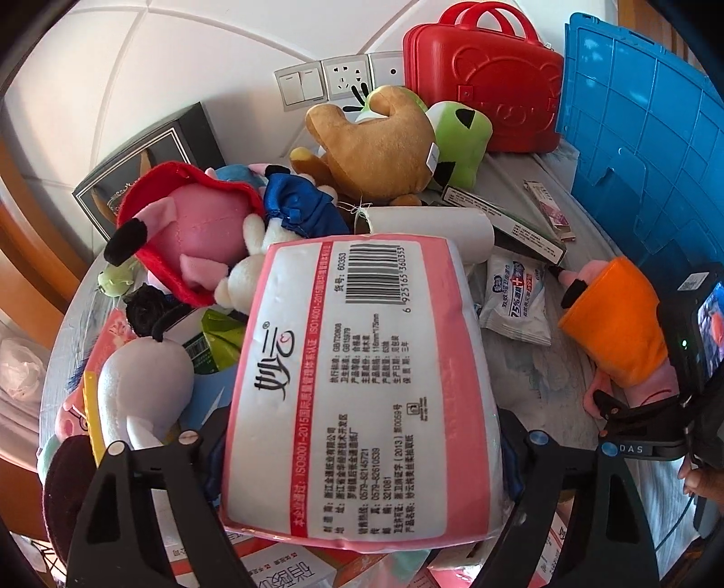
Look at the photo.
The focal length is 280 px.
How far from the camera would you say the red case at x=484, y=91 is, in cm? 29.2 centimetres.
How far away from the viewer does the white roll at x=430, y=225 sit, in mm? 177 millimetres.
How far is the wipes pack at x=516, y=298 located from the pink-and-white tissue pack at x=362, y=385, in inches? 8.2 inches.
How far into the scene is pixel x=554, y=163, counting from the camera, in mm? 378 millimetres.
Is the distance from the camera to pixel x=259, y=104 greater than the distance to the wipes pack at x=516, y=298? Yes.
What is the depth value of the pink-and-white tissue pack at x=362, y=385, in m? 0.079 metres.
